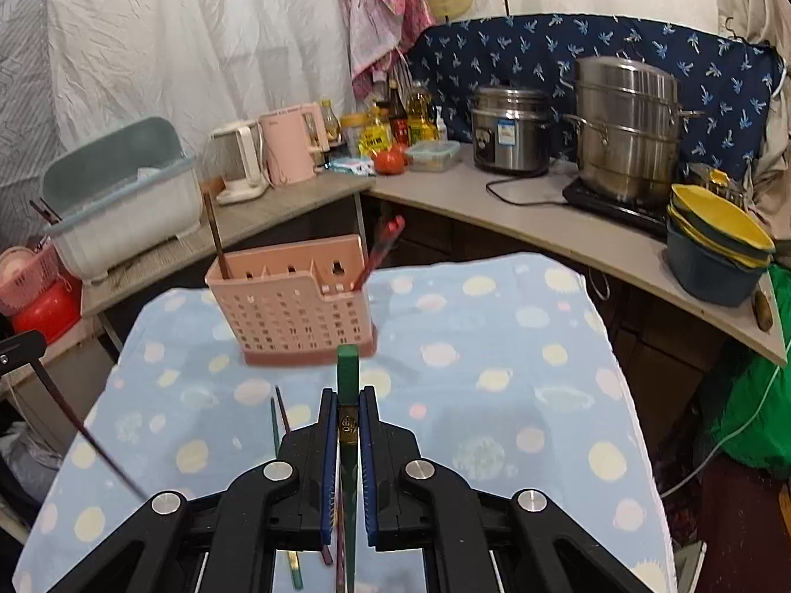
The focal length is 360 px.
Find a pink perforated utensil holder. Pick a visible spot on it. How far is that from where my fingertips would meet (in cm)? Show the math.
Where the fingertips would meet: at (352, 411), depth ~ 12.9 cm
Pink perforated utensil holder: at (287, 302), depth ~ 41.3 cm
Forward = object depth - fingertip depth = 41.3 - 12.9 = 28.4 cm
Right of the fingertips ~ -7.2 cm
Down from the fingertips ~ -4.8 cm
Distance = sqrt(forward**2 + right**2 + down**2) = sqrt(28.4**2 + (-7.2)**2 + (-4.8)**2) = 29.7 cm
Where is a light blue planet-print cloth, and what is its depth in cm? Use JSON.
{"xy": [494, 360], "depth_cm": 41.2}
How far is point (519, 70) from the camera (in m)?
0.924
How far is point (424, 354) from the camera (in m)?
0.450
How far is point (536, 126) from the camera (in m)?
0.807
